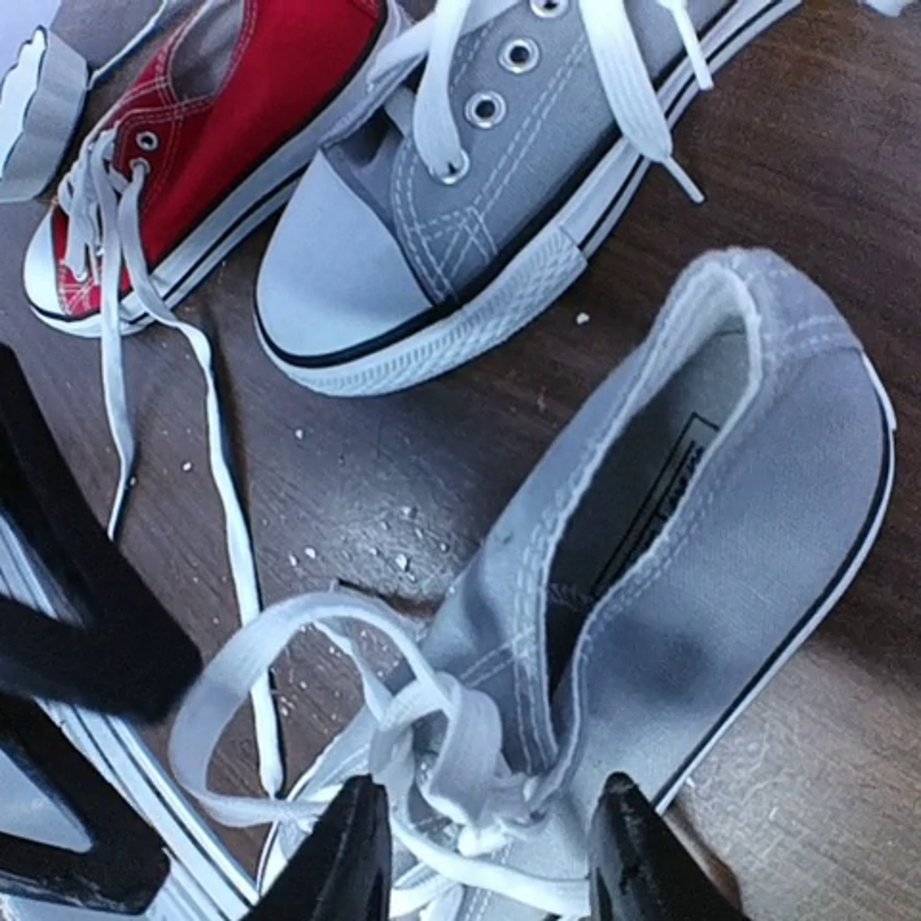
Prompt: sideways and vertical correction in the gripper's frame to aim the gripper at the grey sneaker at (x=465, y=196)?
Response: 0.5 centimeters left, 8.5 centimeters up

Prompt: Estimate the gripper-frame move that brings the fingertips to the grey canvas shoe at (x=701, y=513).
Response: 3.7 centimeters right, 3.5 centimeters up, 3.2 centimeters forward

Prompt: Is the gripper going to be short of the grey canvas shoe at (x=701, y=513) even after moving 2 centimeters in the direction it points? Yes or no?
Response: Yes

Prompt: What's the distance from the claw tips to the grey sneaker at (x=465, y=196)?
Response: Around 12.4 centimeters

